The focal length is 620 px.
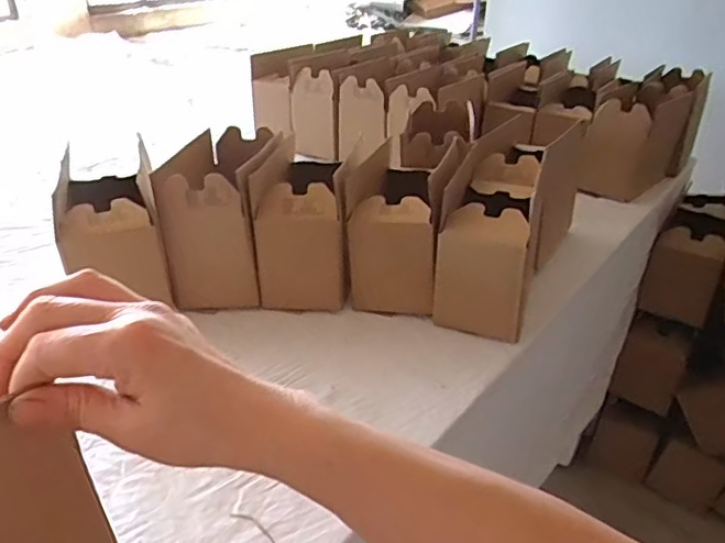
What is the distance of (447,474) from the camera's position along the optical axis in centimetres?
30.3

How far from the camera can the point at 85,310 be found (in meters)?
0.29

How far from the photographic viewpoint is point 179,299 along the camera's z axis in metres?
0.78

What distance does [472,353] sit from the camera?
2.416 ft

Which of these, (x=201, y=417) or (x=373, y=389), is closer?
(x=201, y=417)

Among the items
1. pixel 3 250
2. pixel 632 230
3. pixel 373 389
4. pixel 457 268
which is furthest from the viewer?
pixel 632 230

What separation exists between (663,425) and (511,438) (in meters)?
0.33

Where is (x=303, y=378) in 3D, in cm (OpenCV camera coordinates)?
(-6.7, 12.0, 68.7)

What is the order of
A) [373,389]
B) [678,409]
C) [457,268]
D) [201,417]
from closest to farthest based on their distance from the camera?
[201,417], [373,389], [457,268], [678,409]

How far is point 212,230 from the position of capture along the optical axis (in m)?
0.75

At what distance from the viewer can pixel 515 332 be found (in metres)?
0.76

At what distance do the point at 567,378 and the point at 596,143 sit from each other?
19.43 inches

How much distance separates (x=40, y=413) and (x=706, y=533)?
151.1 centimetres

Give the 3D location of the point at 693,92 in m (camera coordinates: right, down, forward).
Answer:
(0.685, -0.370, 1.291)

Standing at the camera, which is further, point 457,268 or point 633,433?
point 633,433

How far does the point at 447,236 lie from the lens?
0.74 m

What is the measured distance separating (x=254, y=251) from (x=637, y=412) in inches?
39.80

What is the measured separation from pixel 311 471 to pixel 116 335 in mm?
111

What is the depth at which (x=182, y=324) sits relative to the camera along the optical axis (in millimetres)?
300

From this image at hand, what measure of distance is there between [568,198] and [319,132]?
1.756ft

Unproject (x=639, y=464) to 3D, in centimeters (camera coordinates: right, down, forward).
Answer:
(63.1, 44.0, 141.9)

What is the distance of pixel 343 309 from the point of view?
81.2 cm

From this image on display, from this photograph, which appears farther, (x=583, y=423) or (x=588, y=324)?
(x=583, y=423)
